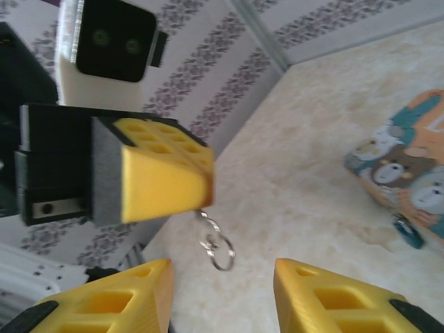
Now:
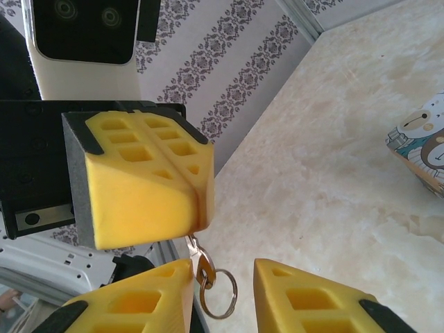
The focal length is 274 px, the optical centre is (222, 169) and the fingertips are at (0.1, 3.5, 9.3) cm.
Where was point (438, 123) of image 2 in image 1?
[382, 149]
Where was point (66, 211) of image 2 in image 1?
[75, 204]
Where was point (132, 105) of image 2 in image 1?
[143, 115]
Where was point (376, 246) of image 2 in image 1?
[335, 255]
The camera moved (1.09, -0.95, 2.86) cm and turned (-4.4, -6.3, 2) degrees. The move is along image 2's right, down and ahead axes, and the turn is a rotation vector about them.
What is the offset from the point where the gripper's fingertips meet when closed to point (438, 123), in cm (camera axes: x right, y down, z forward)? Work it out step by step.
In image 1: (382, 149)
Lens distortion: small, but the shift is too small to rely on once the turn is undone
Depth ≈ 24.2 cm
Right of the camera ≈ 19.4 cm
Down from the camera ≈ -4.1 cm
From the fingertips = (right, down, depth) - fingertips = (19.4, -4.1, 24.2) - (0.1, 3.5, 9.3) = (19.3, -7.6, 14.9) cm
Is that point where the fingertips would close? no
